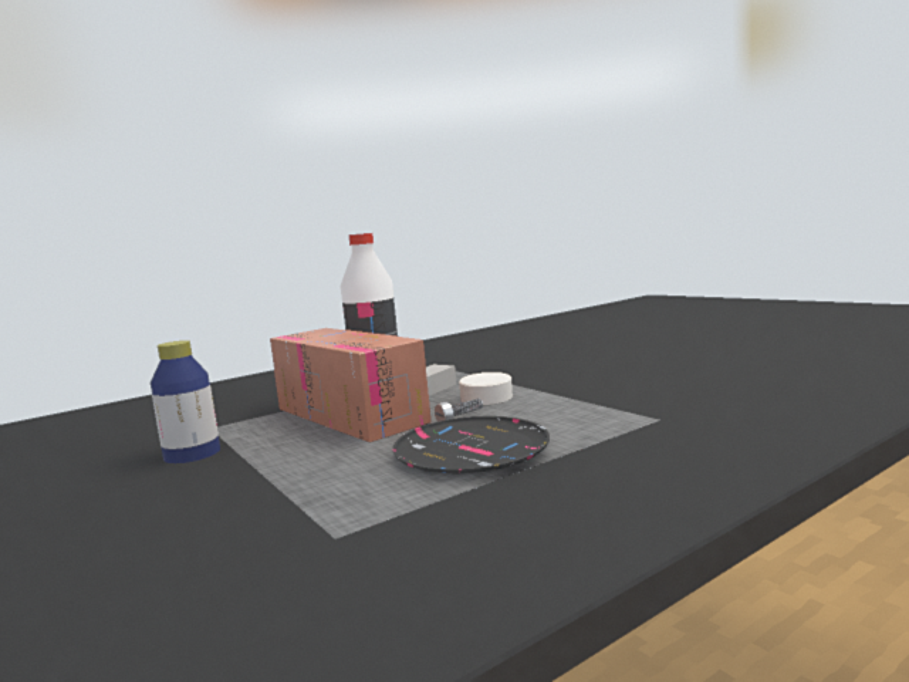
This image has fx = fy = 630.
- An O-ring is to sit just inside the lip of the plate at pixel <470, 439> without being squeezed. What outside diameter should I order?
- 14 centimeters
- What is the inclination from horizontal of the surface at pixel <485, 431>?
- 3°
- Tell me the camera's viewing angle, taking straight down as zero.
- 80°
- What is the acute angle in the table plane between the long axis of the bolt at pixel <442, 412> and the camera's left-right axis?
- 34°
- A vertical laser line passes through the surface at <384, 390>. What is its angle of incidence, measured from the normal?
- 90°
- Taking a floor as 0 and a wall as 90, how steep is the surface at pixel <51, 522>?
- 0°
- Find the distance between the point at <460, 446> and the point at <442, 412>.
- 8 centimeters
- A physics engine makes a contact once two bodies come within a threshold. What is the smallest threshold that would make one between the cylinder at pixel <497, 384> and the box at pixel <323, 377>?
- 7 centimeters
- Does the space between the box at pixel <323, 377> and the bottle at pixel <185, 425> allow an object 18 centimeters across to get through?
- no
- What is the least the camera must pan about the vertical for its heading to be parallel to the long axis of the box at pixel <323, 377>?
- 39°
